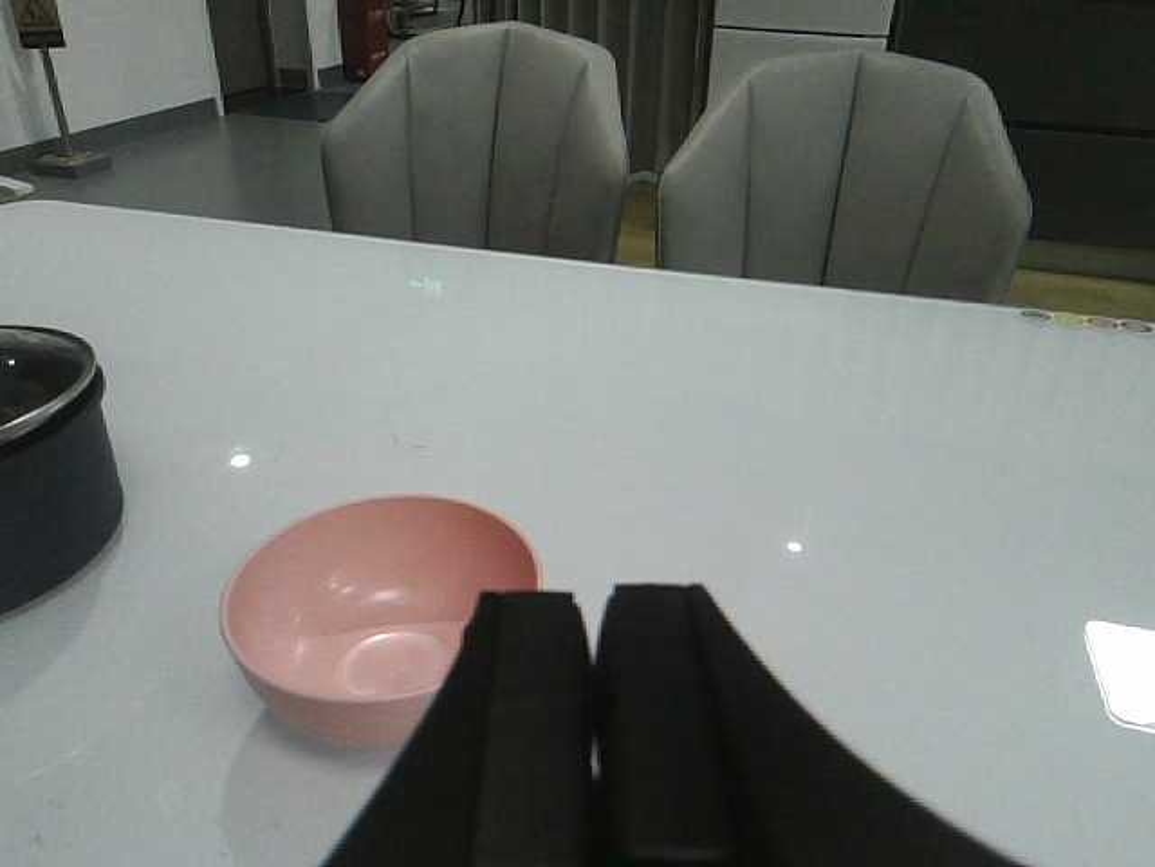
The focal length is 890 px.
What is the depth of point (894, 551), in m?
0.509
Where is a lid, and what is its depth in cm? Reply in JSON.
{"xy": [46, 365], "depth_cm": 51.5}
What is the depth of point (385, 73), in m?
1.358
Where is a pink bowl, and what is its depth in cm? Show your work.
Pixel: (347, 613)
Endpoints: (272, 710), (456, 500)
Span in the image = sqrt((456 - 272)**2 + (710 - 500)**2) = 279 px
Real span ~ 13.4 cm
Distance from the camera = focal length * real span / span in the image = 890 * 13.4 / 279 = 42.7 cm
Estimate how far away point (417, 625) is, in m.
0.436
